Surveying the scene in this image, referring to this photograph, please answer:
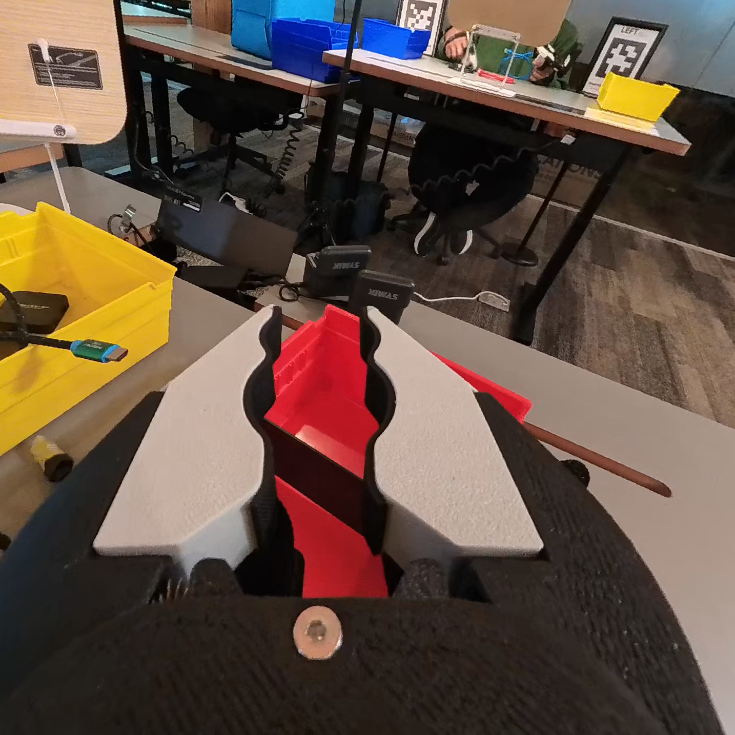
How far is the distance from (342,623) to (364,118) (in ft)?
6.921

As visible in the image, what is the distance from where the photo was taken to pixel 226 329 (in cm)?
50.6

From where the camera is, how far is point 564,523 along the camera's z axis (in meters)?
0.072

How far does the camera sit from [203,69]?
1.809 metres

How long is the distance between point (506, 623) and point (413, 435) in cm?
3.6

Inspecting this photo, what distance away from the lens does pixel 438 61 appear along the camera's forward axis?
183.6cm

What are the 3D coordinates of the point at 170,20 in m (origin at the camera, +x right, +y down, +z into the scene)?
(-1.096, -1.927, 2.077)

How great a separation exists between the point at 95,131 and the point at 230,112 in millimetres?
2072

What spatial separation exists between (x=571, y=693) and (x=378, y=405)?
66 millimetres

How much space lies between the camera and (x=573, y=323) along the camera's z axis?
2.182 metres

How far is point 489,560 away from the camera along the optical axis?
66 mm

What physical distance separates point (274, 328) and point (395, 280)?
408 millimetres

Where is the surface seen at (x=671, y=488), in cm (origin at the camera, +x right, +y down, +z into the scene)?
(32.4, 12.8, 49.8)

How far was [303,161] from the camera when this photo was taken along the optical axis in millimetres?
3067

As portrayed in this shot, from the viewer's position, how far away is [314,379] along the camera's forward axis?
1.478ft

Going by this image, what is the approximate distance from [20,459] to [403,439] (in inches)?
15.66

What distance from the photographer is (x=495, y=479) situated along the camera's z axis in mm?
78

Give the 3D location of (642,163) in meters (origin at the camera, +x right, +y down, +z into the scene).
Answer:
(1.996, -1.518, 3.224)
